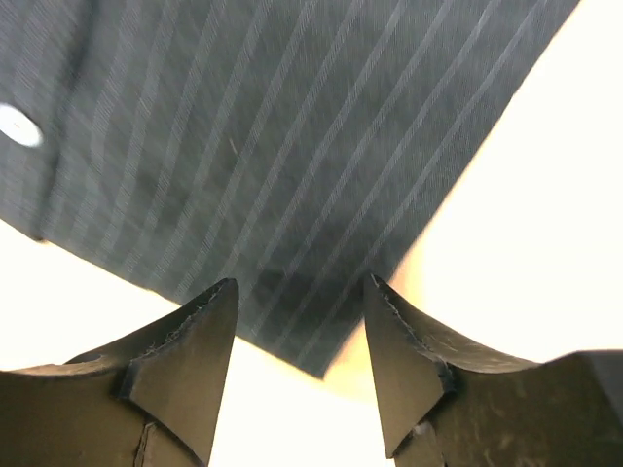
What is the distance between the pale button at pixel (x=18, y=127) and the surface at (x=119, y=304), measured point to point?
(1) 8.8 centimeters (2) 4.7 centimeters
1
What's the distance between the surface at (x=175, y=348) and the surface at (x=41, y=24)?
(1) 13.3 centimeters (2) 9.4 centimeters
1
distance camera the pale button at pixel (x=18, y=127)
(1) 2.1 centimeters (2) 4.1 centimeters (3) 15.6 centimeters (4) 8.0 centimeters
3
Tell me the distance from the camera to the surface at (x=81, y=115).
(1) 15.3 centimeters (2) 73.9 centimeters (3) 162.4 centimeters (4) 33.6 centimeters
1
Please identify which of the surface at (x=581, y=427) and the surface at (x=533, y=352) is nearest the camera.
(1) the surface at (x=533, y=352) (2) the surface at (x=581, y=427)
2
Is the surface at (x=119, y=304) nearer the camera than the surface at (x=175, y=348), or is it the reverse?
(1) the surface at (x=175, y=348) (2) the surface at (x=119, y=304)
1
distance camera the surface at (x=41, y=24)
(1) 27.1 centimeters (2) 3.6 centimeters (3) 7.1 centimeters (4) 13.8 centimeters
4
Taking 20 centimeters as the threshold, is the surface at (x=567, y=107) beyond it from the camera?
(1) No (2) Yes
1
